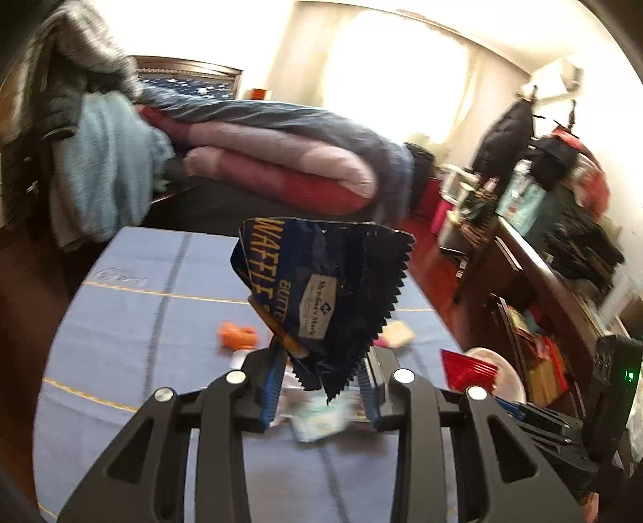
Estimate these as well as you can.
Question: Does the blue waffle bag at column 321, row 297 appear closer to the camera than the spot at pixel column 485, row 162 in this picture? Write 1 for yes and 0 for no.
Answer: 1

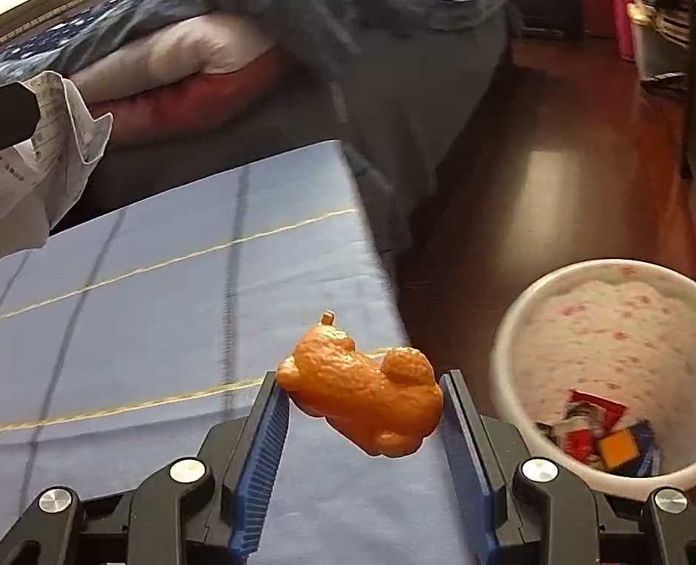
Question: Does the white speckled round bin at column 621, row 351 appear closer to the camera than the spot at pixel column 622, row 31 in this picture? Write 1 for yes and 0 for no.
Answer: 1

